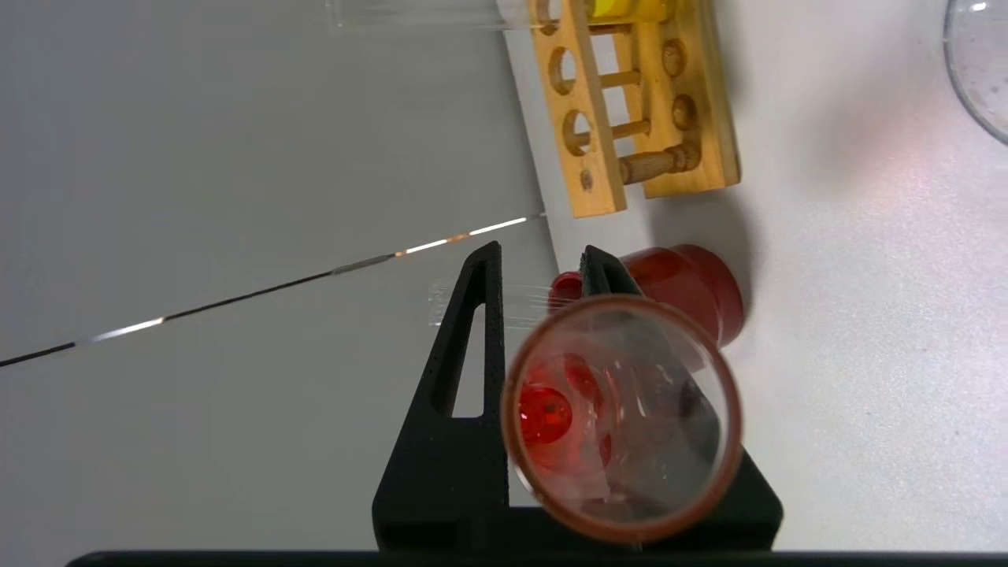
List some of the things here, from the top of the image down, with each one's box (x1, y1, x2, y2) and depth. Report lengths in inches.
1. wooden test tube rack: [528, 0, 740, 217]; 11.3 in
2. red cup: [548, 244, 744, 347]; 11.2 in
3. clear test tube: [428, 280, 576, 330]; 18.9 in

